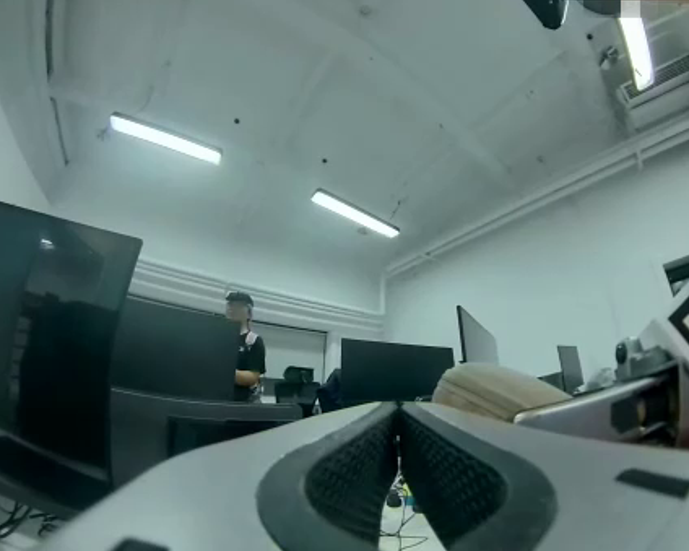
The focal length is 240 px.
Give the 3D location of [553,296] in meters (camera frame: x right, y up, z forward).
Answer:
(2.136, -0.222, 1.964)

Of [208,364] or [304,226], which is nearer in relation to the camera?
[208,364]

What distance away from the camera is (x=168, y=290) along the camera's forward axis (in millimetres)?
2866

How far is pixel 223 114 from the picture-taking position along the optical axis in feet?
7.47

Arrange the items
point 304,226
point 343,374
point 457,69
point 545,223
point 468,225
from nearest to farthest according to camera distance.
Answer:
1. point 343,374
2. point 457,69
3. point 545,223
4. point 468,225
5. point 304,226

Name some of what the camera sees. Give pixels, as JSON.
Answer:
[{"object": "glasses case", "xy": [502, 392]}]

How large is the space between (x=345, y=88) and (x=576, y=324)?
3193mm

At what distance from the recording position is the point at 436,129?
7.240 ft

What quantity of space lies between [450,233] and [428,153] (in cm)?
113.4

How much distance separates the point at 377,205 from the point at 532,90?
7.519ft

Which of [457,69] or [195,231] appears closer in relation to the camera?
[457,69]

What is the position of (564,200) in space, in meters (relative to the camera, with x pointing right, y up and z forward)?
(2.430, 0.873, 2.012)

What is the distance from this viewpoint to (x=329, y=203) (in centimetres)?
259.1

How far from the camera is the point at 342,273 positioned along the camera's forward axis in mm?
4025

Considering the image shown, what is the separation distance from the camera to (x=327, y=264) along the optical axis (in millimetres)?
3949

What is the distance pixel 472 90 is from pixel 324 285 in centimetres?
315.1

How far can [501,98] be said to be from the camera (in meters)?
1.72

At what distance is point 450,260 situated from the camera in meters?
3.16
